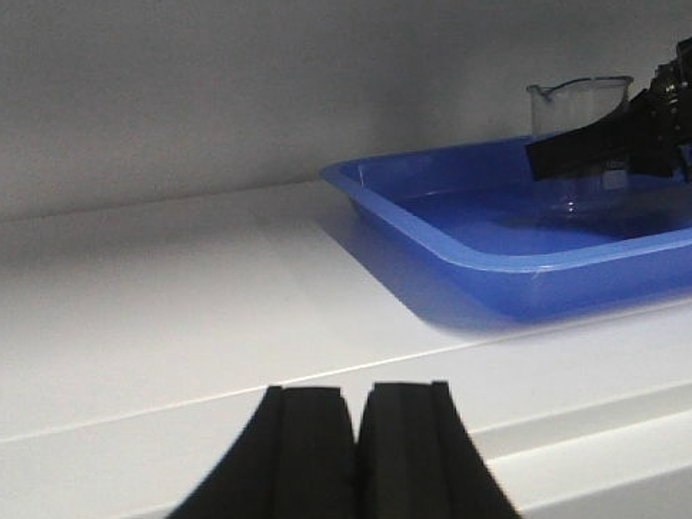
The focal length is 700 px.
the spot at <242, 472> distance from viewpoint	8.8 centimeters.
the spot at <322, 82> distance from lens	58.6 centimeters.
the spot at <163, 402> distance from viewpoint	24.6 centimeters.
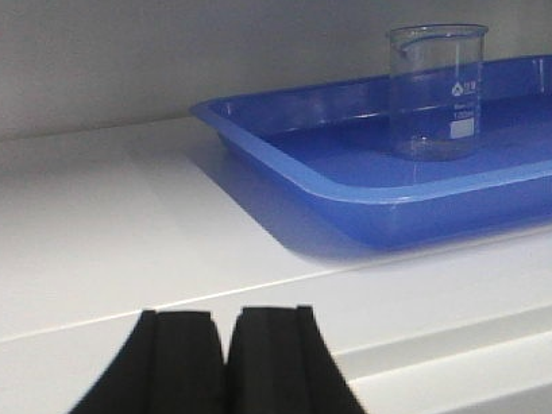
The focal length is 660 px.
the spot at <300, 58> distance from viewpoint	62.4 centimeters.
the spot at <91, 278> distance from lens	27.8 centimeters.
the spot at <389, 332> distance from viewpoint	22.6 centimeters.
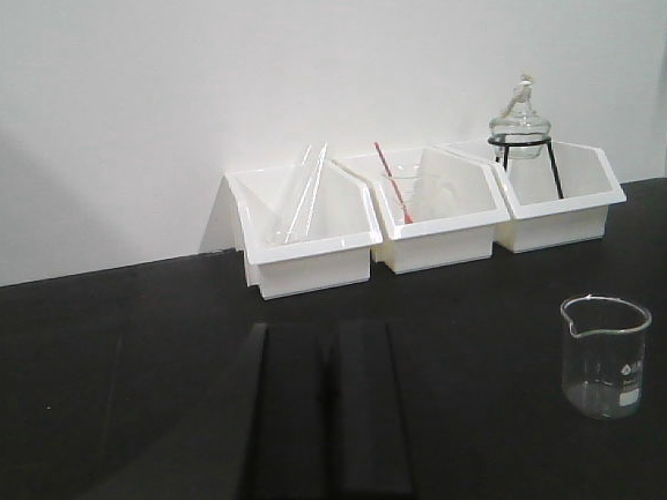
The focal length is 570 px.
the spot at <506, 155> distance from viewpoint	75.7 centimeters.
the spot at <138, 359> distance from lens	55.4 centimeters.
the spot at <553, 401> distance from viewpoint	44.4 centimeters.
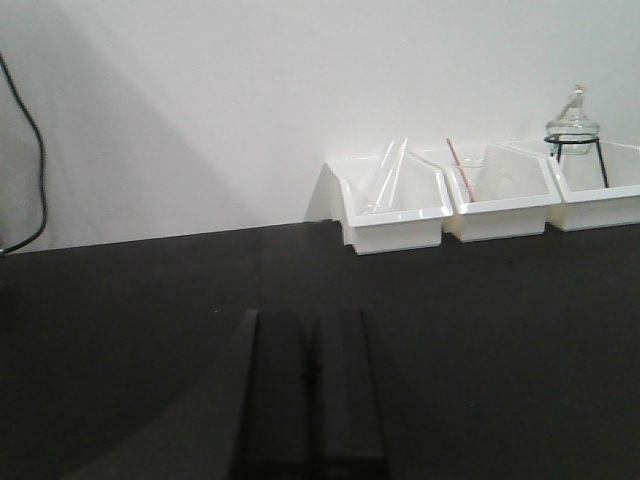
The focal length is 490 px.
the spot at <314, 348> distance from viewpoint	10.1 centimeters.
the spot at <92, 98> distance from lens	83.9 centimeters.
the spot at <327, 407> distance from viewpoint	8.2 centimeters.
